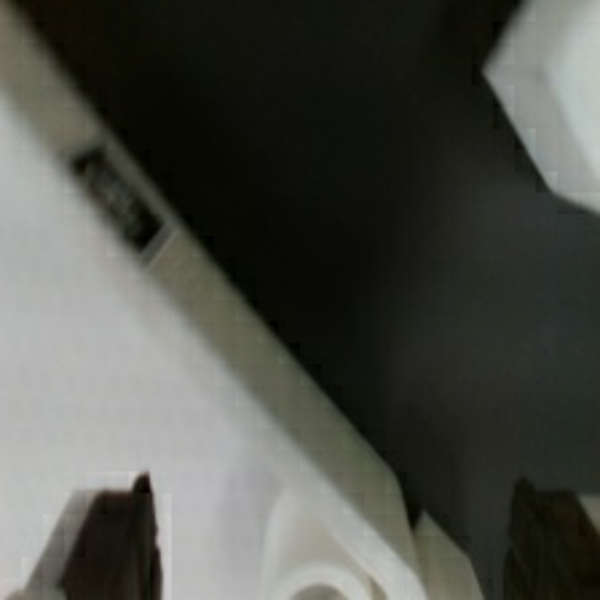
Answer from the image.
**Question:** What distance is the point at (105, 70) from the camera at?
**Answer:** 12.0 cm

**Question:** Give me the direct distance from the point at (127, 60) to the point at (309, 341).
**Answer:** 7.1 cm

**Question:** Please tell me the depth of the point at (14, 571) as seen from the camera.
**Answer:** 14.5 cm

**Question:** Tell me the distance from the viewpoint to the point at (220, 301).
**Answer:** 12.2 cm

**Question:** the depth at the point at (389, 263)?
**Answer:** 13.3 cm

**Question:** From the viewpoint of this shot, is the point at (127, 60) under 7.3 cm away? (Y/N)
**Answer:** N

